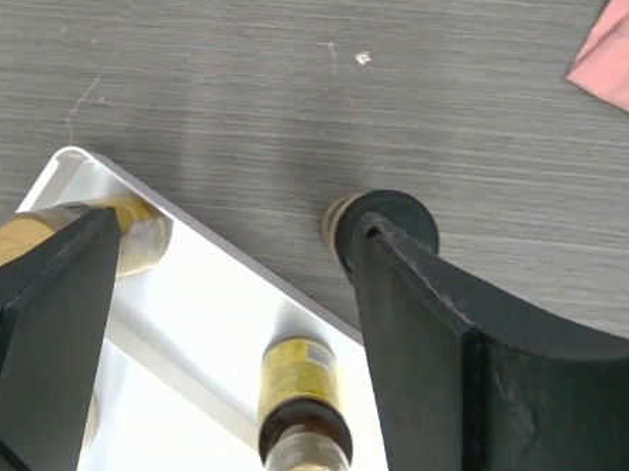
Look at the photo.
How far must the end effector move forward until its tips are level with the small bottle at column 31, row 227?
2.8 cm
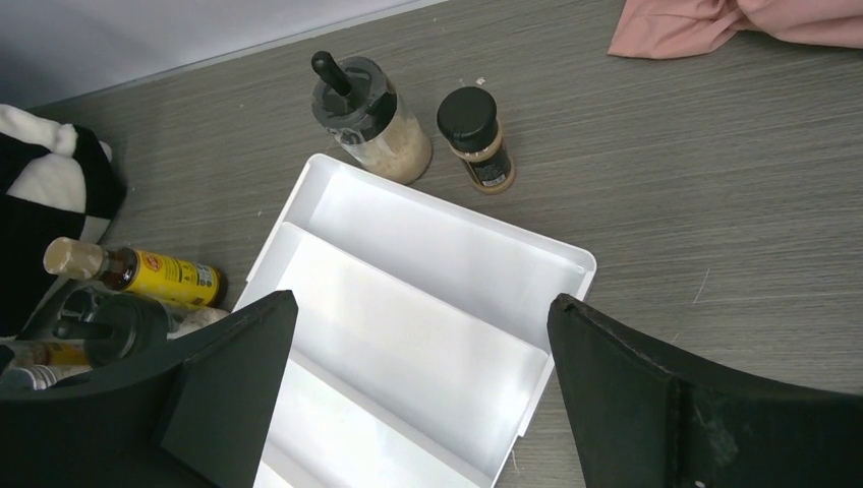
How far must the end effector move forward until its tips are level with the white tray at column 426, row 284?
14.0 cm
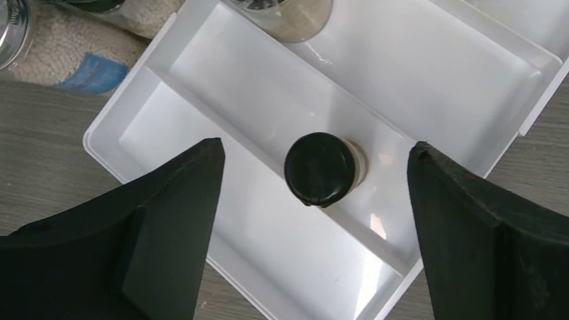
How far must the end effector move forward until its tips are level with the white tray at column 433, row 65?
15.7 cm
